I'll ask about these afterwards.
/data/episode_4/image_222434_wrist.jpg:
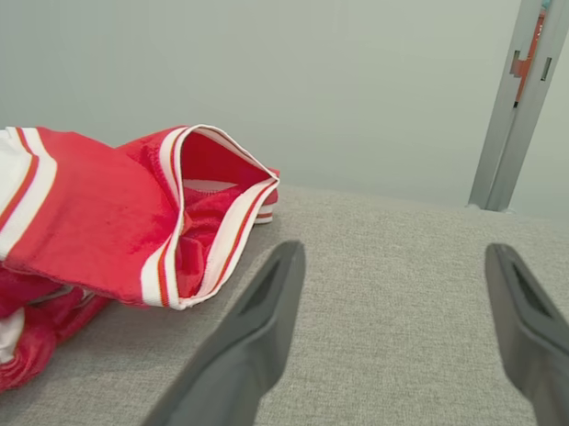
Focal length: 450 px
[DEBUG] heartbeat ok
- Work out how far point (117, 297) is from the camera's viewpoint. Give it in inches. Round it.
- 9 inches
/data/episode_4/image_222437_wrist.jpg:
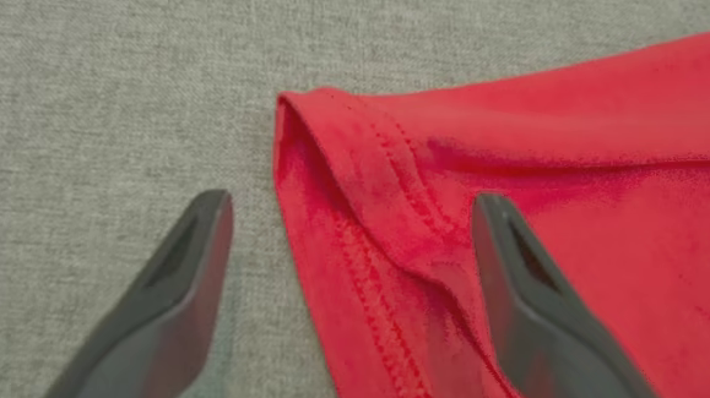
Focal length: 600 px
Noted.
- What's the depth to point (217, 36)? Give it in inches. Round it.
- 6 inches
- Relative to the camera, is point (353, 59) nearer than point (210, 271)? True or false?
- False
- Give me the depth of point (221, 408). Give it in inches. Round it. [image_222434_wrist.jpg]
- 3 inches
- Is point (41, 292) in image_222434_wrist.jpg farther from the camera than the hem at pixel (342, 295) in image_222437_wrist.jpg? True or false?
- True
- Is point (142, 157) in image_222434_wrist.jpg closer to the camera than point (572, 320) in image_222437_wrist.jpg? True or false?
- False
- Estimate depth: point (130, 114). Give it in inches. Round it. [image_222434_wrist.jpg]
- 31 inches
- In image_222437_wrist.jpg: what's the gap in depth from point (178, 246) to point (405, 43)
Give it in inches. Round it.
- 3 inches
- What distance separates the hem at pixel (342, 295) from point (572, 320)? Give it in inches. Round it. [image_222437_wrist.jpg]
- 2 inches
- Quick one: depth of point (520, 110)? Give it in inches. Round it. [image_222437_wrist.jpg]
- 6 inches
